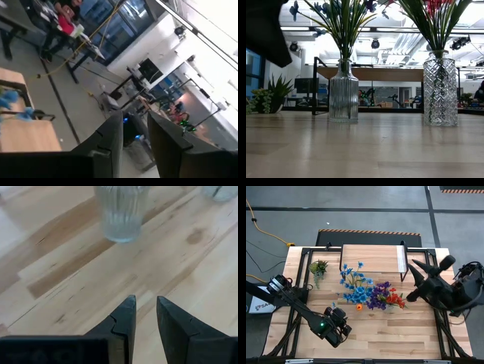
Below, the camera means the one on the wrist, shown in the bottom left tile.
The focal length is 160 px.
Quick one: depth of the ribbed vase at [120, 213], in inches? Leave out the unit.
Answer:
6.8
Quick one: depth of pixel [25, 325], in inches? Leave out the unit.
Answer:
7.4
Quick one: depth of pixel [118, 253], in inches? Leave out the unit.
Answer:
8.6
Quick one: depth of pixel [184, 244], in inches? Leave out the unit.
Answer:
8.9
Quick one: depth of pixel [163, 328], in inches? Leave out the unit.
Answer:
3.4
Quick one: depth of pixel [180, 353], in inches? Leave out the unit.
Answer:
2.6
